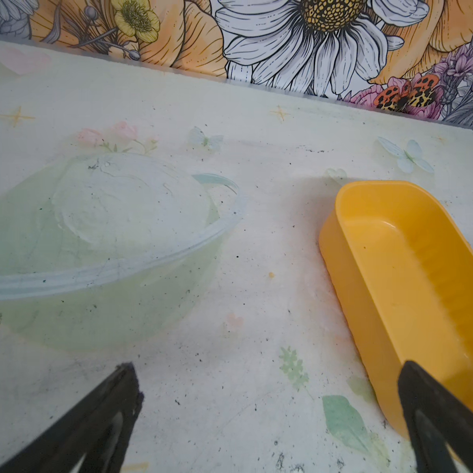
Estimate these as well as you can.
- Please say whether the yellow-orange bin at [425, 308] lies to the right of the robot's hand.
= Yep.
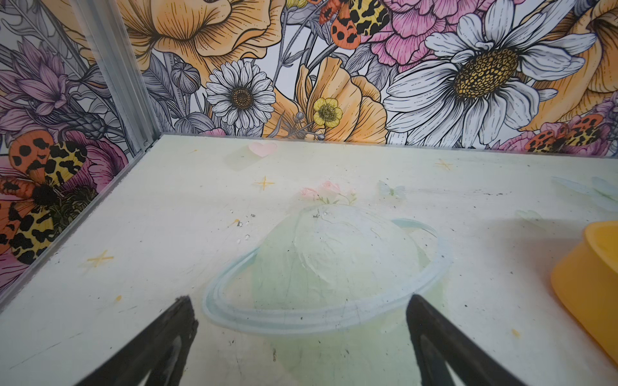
- Please say whether the printed butterfly at [363, 16] lies to the right of the robot's hand.
= Yep.
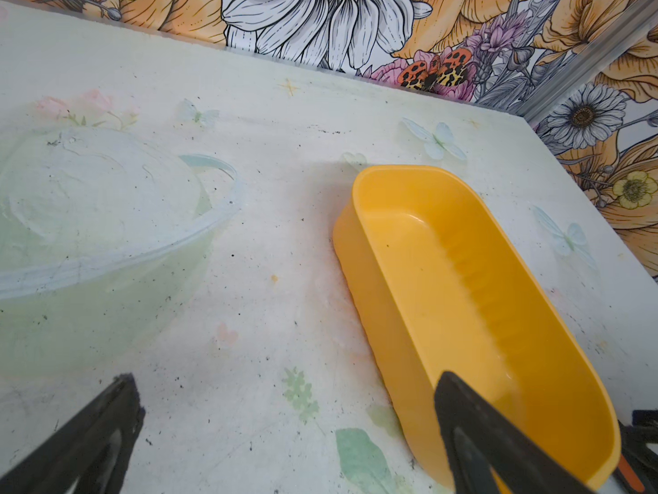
- Please say whether the yellow-orange bin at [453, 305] lies to the right of the robot's hand.
= Yep.
